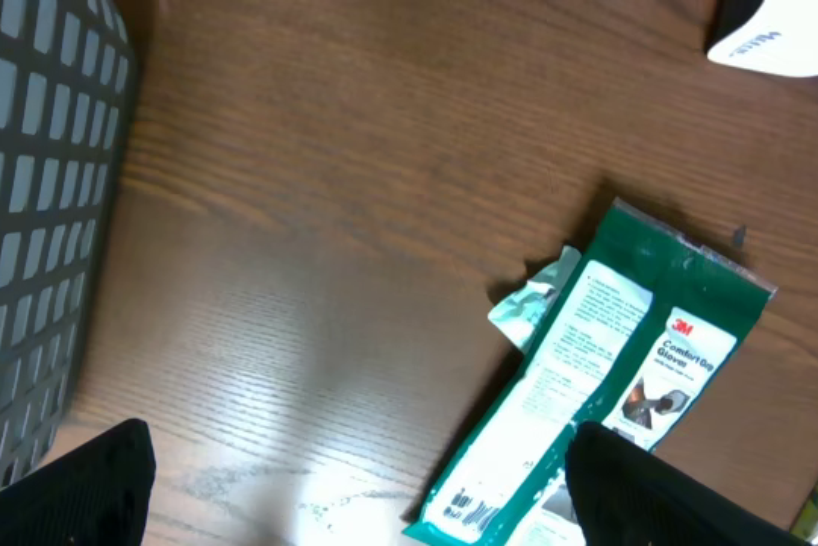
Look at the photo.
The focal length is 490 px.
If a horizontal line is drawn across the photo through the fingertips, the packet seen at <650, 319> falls above it.
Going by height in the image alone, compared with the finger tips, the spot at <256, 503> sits lower.
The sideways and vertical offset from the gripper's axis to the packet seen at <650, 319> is 0.205 meters right and 0.105 meters down.
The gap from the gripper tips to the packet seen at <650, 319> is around 0.319 meters.
